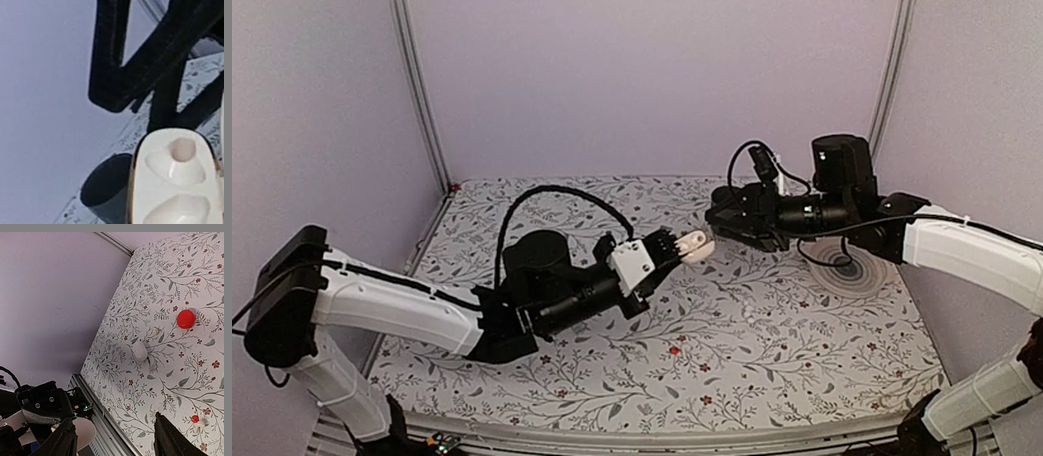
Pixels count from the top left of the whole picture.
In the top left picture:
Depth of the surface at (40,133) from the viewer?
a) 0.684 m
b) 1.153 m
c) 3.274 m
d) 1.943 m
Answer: a
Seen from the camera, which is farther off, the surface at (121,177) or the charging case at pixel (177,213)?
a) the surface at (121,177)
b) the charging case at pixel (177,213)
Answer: a
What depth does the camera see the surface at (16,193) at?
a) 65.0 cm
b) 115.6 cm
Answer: a
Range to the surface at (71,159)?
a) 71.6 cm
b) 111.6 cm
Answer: a
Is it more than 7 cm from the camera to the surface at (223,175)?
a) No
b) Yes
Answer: b
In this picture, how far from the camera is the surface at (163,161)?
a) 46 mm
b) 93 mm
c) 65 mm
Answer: b
